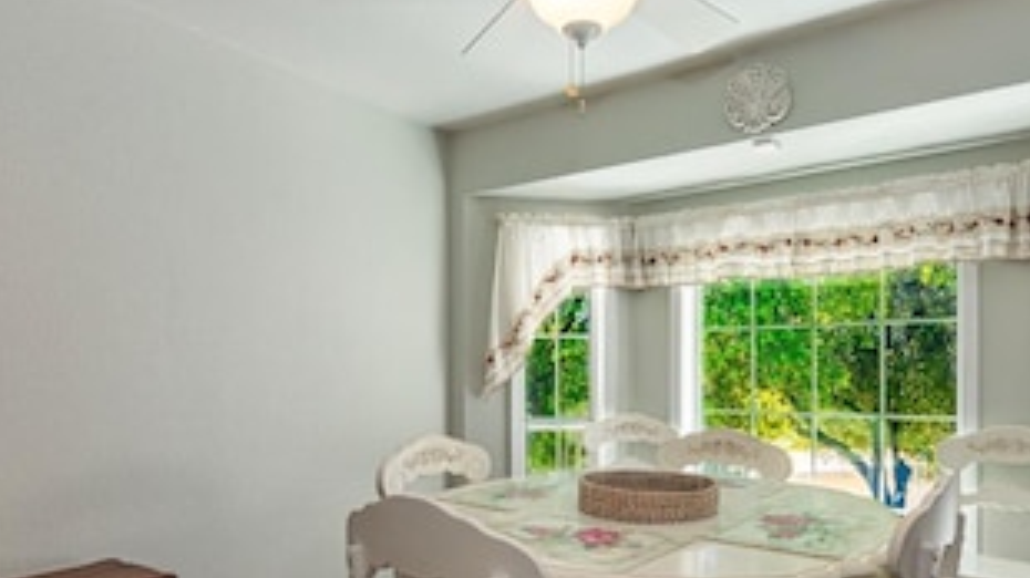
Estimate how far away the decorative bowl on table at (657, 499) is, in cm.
184.1
